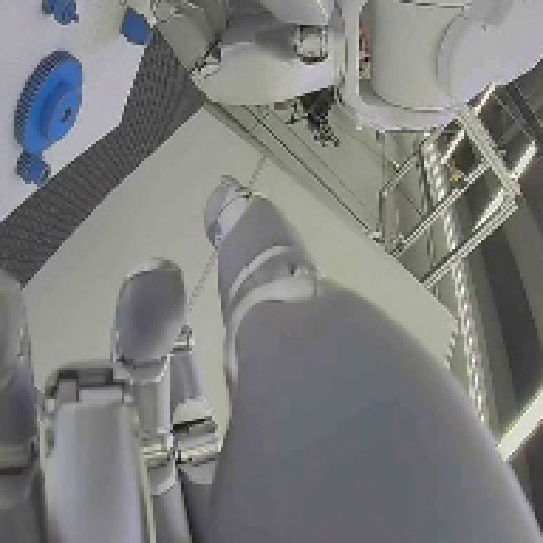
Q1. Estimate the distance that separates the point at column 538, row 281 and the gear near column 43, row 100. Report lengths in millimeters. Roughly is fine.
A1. 2957 millimetres

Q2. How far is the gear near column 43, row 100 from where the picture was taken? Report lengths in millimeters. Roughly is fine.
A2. 228 millimetres

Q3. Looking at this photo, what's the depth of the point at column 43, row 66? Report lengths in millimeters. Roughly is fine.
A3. 220 millimetres

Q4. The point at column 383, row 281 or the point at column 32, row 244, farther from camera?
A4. the point at column 383, row 281

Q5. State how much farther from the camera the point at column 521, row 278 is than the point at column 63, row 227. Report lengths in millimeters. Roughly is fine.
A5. 2044 millimetres

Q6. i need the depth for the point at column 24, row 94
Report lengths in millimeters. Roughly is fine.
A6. 215 millimetres

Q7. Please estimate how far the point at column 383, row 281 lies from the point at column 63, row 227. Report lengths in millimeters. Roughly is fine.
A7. 1058 millimetres

